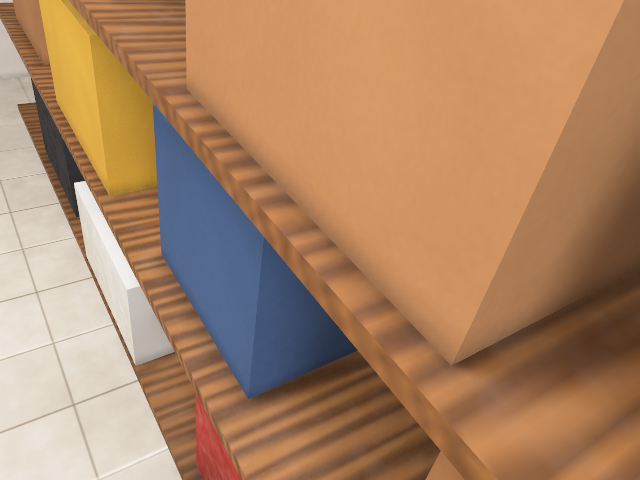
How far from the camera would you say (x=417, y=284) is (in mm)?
429

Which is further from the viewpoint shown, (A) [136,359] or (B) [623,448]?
(A) [136,359]

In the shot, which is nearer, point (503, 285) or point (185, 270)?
point (503, 285)

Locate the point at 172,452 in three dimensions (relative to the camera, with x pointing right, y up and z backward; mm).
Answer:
(-390, -563, -1381)

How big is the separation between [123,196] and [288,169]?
96.8 cm

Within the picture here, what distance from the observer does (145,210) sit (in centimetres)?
136.1

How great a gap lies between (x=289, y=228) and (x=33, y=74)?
5.869 feet

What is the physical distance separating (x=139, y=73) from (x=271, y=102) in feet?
1.114

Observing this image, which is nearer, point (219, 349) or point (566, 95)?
point (566, 95)

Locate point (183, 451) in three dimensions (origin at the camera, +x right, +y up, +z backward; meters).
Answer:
(-0.363, -0.562, -1.388)

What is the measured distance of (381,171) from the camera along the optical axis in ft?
1.415

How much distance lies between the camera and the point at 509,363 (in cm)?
42.9

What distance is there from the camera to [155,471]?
64.77 inches

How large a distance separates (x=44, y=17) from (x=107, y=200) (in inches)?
25.06

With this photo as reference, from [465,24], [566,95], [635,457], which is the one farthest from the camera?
[635,457]

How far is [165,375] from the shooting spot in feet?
5.128

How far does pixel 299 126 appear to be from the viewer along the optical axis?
521mm

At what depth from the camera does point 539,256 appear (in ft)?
1.258

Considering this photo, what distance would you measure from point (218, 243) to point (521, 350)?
57.2 centimetres

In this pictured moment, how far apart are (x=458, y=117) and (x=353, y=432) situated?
0.733 metres

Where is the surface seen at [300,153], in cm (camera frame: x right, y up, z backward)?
(-2.0, 8.8, -53.3)

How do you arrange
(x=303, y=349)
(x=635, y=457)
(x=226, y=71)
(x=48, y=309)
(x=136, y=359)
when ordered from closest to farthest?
(x=635, y=457) → (x=226, y=71) → (x=303, y=349) → (x=136, y=359) → (x=48, y=309)

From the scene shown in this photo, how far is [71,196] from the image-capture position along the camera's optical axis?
2.041 metres
